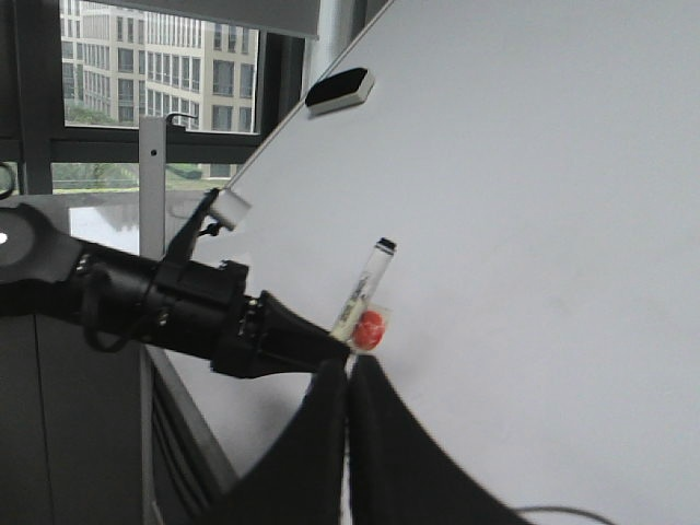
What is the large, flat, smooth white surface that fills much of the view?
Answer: It is a whiteboard.
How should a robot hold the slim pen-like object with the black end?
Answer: Grip it gently but firmly around its barrel so that it doesn't slip or twist.
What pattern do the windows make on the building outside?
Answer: A regular grid
Find which of the black eraser located at x=340, y=88 and the spot at pixel x=573, y=465 lies farther from the camera. Return JSON.
Answer: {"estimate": "black eraser located at x=340, y=88"}
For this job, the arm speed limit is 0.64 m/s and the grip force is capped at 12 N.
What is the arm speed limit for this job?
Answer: 0.64 m/s
